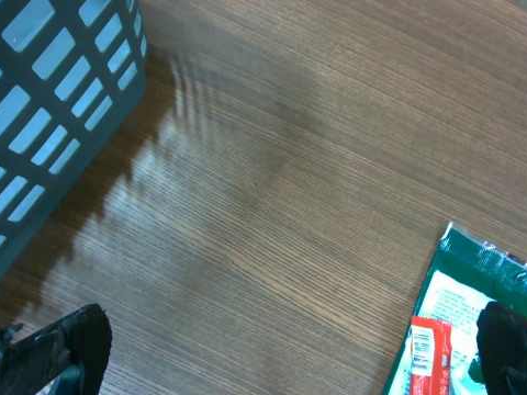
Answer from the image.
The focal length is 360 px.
Q1. If the red packet at (430, 346) were slid sideways to the farther side edge of the photo, which edge would it reach, right or left?
A1. Left.

Q2. Scanning this image left to right, as in English, would you reach the red packet at (430, 346) after or before the centre?
A2. After.

